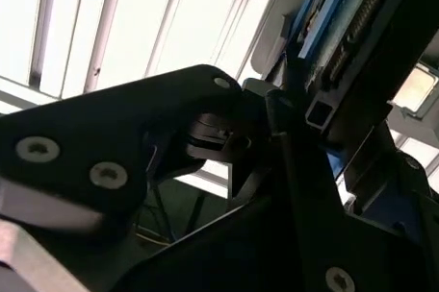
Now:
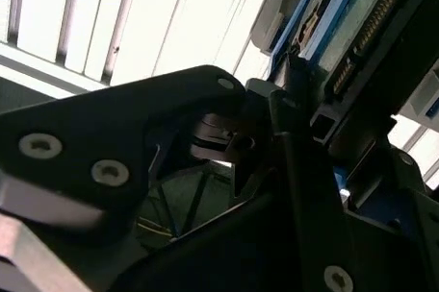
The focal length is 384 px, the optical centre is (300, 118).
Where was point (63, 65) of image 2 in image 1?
[37, 89]
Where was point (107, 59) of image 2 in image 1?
[87, 81]
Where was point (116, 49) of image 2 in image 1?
[97, 71]
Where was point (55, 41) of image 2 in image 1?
[27, 63]
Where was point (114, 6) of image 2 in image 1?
[92, 23]
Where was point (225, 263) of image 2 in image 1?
on the gripper
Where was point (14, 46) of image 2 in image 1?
out of view
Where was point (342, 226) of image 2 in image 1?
on the gripper
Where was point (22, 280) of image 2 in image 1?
on the gripper
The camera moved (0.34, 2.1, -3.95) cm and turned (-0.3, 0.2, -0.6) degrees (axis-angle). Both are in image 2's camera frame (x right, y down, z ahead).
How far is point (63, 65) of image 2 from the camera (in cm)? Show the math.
In image 1: (37, 89)
Lens distortion: too large to triangulate
Estimated depth ≈ 33.4 cm
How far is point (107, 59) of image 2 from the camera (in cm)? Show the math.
In image 1: (87, 81)
Lens distortion: small
Without the rotation = (87, 81) rotated by (0.3, -0.2, 0.6) degrees = (86, 77)
Shift in x = 86 - 107 = -21 px
Pixels from centre = 86 - 300 = -214 px
Depth = (focal length × move right - pixels from centre × move ahead) / shift = (384 × 0.34 - (-214) × (-3.95)) / (-21) = (130.56 - 845.3) / (-21) = -714.74 / (-21) = 34.0 cm
